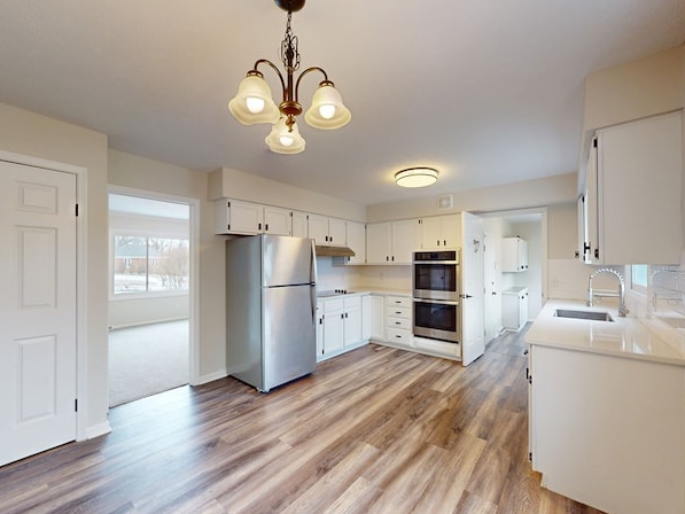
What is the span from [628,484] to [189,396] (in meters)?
3.42

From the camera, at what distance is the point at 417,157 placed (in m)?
2.97

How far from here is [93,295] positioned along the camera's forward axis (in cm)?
232

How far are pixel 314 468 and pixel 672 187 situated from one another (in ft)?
8.46

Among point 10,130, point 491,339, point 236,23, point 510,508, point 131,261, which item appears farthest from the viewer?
point 131,261

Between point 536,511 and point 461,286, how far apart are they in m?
2.57

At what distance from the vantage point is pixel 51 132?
2131 millimetres

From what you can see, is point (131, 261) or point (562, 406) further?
point (131, 261)

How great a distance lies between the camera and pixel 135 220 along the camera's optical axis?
6.47 meters

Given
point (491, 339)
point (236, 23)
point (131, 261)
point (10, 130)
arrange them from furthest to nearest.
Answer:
point (131, 261) > point (491, 339) > point (10, 130) > point (236, 23)

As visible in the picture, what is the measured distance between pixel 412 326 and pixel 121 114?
4092 millimetres

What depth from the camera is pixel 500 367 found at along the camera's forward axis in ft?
12.5

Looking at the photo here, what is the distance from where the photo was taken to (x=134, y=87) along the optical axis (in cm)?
178

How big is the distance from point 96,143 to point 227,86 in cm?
143

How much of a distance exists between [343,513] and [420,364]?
8.42ft

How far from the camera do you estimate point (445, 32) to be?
4.58 feet

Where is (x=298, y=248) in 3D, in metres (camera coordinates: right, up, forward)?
(-0.53, 0.10, 3.47)

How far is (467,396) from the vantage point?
9.80 ft

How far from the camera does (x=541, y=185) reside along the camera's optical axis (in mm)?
3698

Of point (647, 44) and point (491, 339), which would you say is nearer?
point (647, 44)

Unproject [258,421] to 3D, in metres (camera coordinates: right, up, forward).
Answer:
(-0.73, -1.44, 2.49)

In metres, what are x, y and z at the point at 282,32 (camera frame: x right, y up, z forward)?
(-0.28, 1.06, 1.39)

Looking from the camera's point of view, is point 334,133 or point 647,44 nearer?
point 647,44
